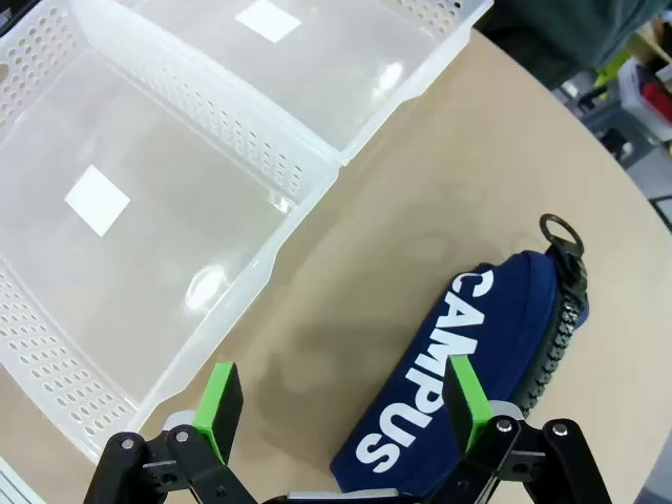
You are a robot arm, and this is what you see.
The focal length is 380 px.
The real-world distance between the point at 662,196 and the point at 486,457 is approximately 188 cm.
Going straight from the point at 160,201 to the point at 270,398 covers 16 cm.
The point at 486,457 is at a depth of 8 cm.
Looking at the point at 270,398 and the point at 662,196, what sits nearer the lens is the point at 270,398.
